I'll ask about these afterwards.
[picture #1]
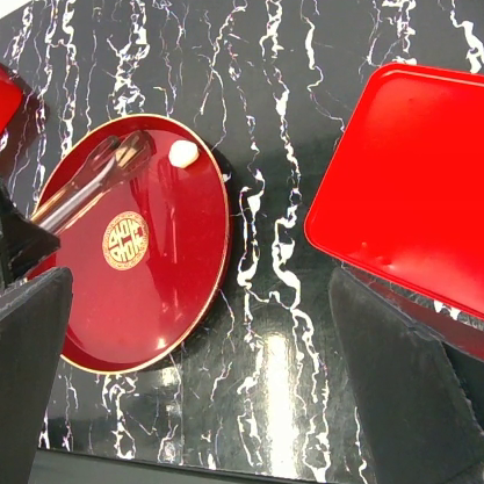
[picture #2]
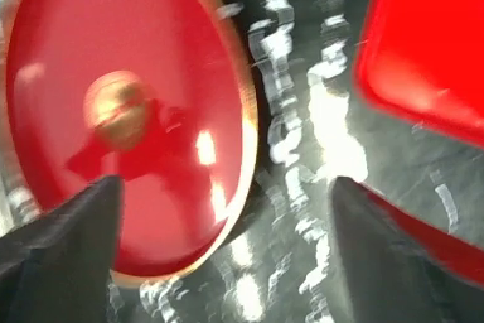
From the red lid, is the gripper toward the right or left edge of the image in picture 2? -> right
